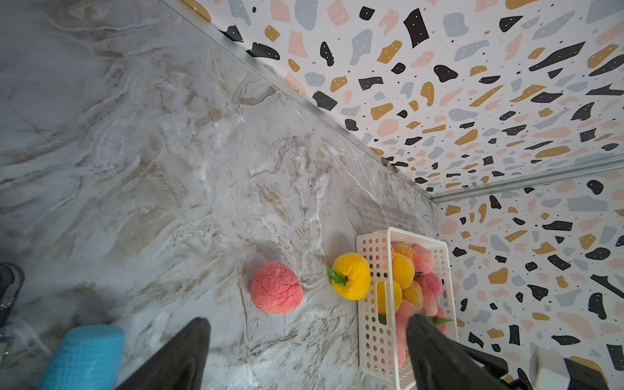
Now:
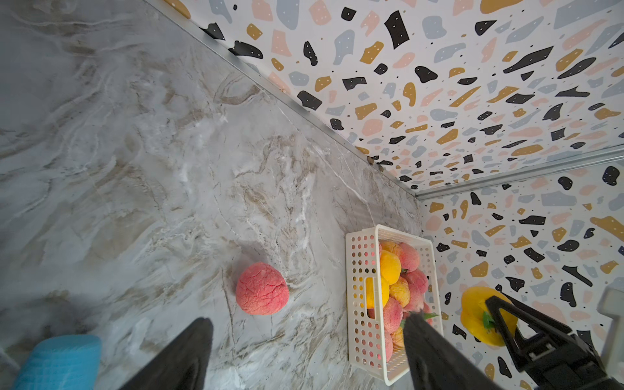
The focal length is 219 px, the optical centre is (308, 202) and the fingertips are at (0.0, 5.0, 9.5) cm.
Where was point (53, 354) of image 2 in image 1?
[82, 342]
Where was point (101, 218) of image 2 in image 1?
[126, 214]
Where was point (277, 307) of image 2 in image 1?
[291, 306]
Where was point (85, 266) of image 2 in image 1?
[111, 260]
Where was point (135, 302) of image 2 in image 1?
[156, 296]
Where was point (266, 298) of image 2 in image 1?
[281, 297]
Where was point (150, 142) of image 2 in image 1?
[172, 141]
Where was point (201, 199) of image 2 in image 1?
[218, 197]
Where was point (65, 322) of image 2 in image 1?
[92, 313]
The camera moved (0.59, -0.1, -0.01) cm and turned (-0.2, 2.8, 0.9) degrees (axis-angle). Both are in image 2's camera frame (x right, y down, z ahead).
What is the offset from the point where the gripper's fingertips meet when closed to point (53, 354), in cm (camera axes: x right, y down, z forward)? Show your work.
In image 1: (82, 342)
Lens distortion: small
With the camera's turn undone = (82, 342) rotated by (0.2, -2.8, -0.9) degrees = (62, 352)
Parallax in x = 62 − 53 = 9 px, too small to triangulate
Depth by eye ≈ 15.1 cm
Right of the camera ≈ -17.7 cm
Down from the camera ≈ 9.8 cm
From the fingertips = (right, down, depth) − fingertips = (-17.7, 9.8, 15.1) − (0.0, 5.0, 9.5) = (-17.7, 4.8, 5.6) cm
Is that point where the fingertips would close? no
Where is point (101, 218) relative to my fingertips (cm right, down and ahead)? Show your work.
In image 1: (126, 214)
Lens distortion: small
With the camera's turn undone = (126, 214) rotated by (0.2, -2.8, -0.9) degrees = (107, 217)
Parallax in x = 107 − 101 = 6 px, too small to triangulate
Depth by eye ≈ 20.8 cm
Right of the camera = (x − centre x) × depth ÷ focal length = (101 − 308) × 20.8 ÷ 219 = -19.7 cm
Down from the camera = (y − centre y) × depth ÷ focal length = (218 − 202) × 20.8 ÷ 219 = 1.5 cm
From the fingertips = (right, down, depth) − fingertips = (-19.7, 1.5, 20.8) − (0.0, 5.0, 9.5) = (-19.7, -3.5, 11.3) cm
Is that point where the fingertips would close? no
